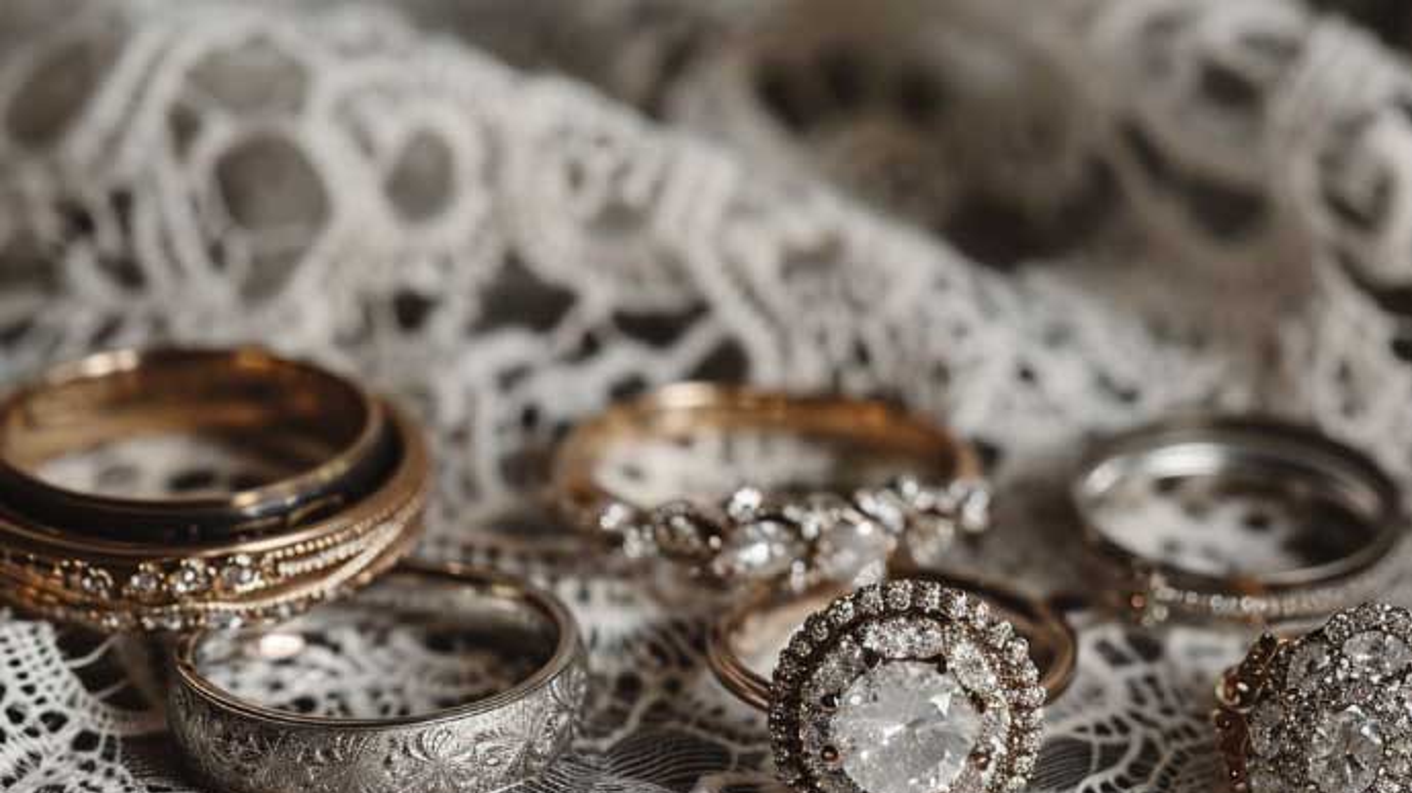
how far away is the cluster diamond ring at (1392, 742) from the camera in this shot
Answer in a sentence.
Seen from the camera, the cluster diamond ring at (1392, 742) lies at a depth of 4.7 inches.

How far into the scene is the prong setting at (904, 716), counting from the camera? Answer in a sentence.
From the viewpoint of this photo, the prong setting at (904, 716) is 4.8 inches away.

